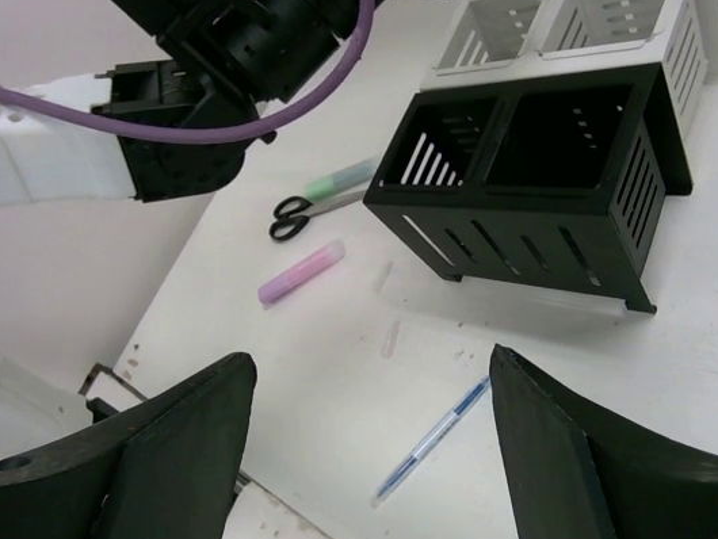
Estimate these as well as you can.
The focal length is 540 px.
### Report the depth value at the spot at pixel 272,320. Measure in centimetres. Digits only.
62.1

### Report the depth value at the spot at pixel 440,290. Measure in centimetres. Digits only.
49.1

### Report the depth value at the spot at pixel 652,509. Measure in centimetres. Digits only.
5.4

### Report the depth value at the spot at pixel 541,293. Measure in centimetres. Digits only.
42.5

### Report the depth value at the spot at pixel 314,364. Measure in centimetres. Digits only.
54.3

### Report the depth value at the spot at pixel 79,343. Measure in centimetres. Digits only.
79.7

